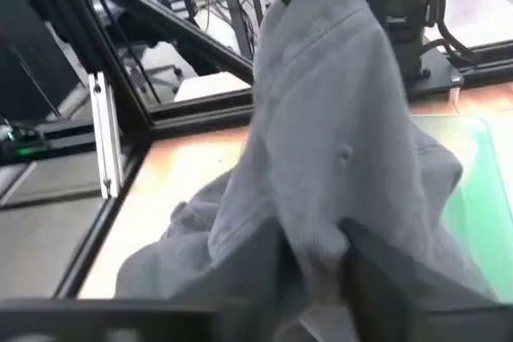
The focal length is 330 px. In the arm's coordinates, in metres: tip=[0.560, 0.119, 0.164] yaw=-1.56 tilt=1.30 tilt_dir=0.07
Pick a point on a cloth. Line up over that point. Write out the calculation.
Cloth: at (332, 133)
Where the gripper would land: (312, 237)
Offset right in the image: about 0.012 m
Offset up in the image: about 0.012 m
Image right, in the arm's axes = (cos(yaw), sin(yaw)) = (cos(-1.56), sin(-1.56)) = (0.011, -1.000)
Image up, in the arm's axes = (-sin(yaw), cos(yaw)) = (1.000, 0.011)
Move = offset right * image right + offset up * image up = 0.012 * (0.011, -1.000) + 0.012 * (1.000, 0.011) = (0.012, -0.012) m
New position = tip + move = (0.560, 0.119) + (0.012, -0.012) = (0.572, 0.107) m
Length of the move = sqrt(0.012^2 + (-0.012)^2) = 0.017 m
Already lined up (within 0.02 m)? 0.017 < 0.02, so yes
